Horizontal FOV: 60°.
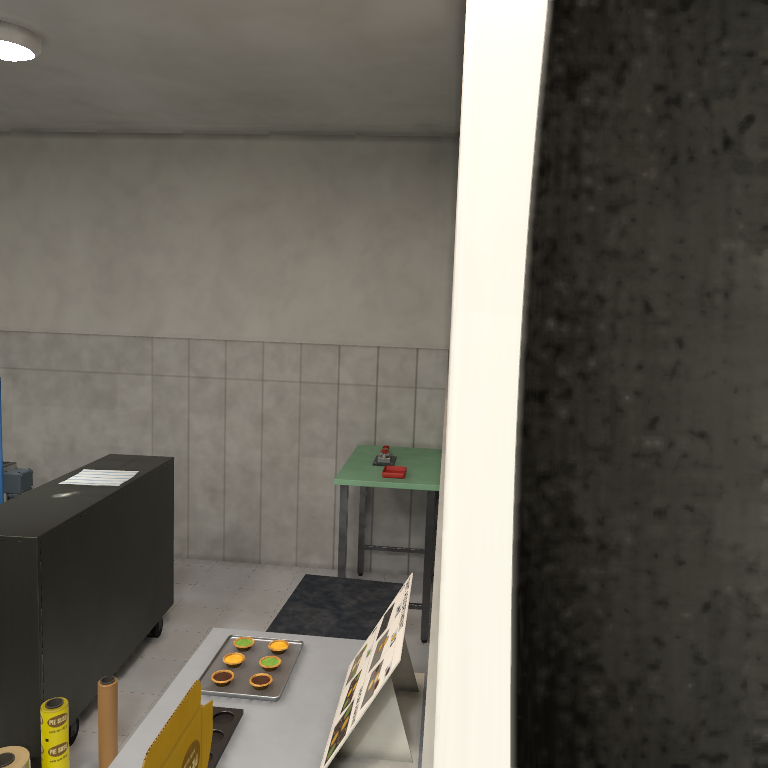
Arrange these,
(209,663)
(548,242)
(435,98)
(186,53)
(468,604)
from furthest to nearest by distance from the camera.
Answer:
1. (435,98)
2. (186,53)
3. (209,663)
4. (548,242)
5. (468,604)

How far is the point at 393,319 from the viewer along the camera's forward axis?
13.786 ft

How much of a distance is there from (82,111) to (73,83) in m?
0.523

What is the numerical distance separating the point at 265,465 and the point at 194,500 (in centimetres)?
55.5

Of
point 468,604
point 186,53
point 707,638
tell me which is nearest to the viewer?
point 468,604

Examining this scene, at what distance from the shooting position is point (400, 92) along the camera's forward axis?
326.4cm

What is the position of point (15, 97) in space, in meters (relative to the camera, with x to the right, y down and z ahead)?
(-1.993, -1.549, 3.579)

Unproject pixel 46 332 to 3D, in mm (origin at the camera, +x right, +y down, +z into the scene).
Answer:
(-2263, -345, 4438)

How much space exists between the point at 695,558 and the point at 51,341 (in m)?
4.808

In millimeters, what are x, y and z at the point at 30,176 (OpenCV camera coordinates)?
(-2318, -1361, 4340)

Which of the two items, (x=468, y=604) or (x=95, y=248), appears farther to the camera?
(x=95, y=248)

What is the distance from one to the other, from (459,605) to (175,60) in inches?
132.45

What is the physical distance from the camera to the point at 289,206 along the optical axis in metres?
4.192

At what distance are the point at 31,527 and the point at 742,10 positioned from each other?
258.0 centimetres

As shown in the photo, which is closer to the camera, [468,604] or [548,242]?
[468,604]

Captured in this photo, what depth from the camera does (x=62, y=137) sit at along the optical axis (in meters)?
4.291

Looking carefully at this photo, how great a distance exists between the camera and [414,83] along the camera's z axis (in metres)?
3.128

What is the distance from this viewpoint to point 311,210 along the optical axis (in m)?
4.181

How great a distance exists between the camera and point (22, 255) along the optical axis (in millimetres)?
4403

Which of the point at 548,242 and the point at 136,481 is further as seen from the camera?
the point at 136,481

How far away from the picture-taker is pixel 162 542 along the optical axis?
3365mm

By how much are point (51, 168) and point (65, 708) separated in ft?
11.221

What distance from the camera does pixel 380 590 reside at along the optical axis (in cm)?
263.0
